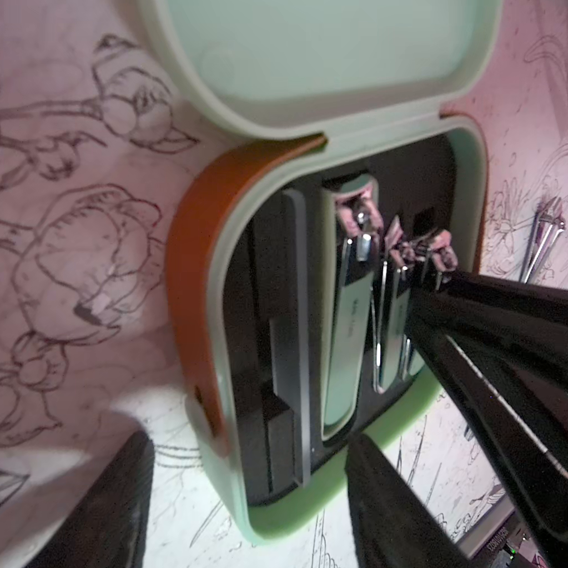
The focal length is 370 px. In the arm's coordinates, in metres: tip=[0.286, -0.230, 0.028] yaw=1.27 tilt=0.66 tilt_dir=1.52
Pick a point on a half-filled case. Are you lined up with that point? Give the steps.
Half-filled case: pixel (320, 26)
Where the gripper would land if it went straight down: (245, 446)
Error right in the image ≈ 0.018 m
Error up in the image ≈ 0.094 m
Image right, in the arm's axes = (cos(yaw), sin(yaw)) = (cos(1.27), sin(1.27)) = (0.296, 0.955)
Image up, in the arm's axes = (-sin(yaw), cos(yaw)) = (-0.955, 0.296)
Move = error right × image right + error up × image up = 0.018 × (0.296, 0.955) + 0.094 × (-0.955, 0.296) = (-0.084, 0.045) m
New position = tip + move = (0.286, -0.230) + (-0.084, 0.045) = (0.202, -0.185) m
Distance to move = √((-0.084)² + 0.045²) = 0.095 m
Lined up (within 0.02 m)? 0.095 ≥ 0.02, so no
